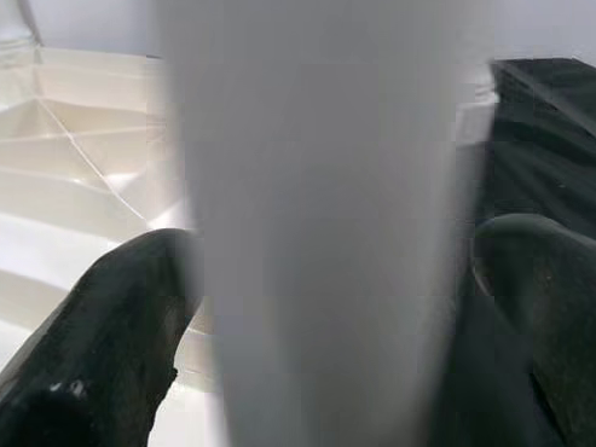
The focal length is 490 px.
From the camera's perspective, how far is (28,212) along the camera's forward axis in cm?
28.6

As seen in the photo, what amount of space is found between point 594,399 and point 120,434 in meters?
0.06

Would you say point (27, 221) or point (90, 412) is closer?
point (90, 412)

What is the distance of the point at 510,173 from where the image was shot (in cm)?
34.6

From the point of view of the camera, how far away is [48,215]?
0.922 feet

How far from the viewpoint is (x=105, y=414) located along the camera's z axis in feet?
0.20

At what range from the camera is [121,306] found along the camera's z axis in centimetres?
7.1

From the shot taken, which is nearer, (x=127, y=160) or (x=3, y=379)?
(x=3, y=379)

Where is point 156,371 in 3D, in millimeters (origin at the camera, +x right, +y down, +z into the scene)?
(-21, 22, 75)

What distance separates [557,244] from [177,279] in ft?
0.21

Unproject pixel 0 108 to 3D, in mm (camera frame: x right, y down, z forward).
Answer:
(-283, -110, 457)

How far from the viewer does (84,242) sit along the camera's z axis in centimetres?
25.9

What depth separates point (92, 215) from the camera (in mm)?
274

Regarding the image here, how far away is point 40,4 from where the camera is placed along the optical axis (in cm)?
56.4

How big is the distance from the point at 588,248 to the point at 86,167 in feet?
1.06

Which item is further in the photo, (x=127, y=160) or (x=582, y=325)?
(x=127, y=160)

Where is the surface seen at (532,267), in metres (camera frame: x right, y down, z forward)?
(0.039, 0.007, 0.082)

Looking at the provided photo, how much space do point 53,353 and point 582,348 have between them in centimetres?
7.1

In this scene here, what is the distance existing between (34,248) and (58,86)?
0.947 ft

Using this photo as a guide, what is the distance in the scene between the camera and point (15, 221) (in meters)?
0.28
